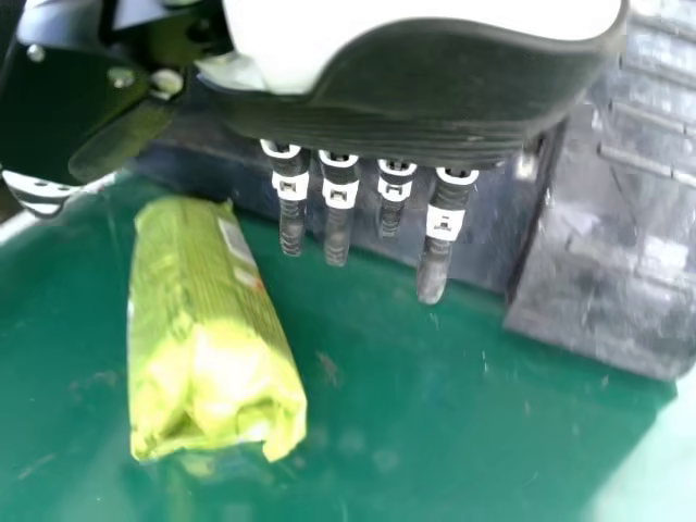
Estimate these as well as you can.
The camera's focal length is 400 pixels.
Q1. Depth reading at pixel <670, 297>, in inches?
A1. That's 6.0 inches.

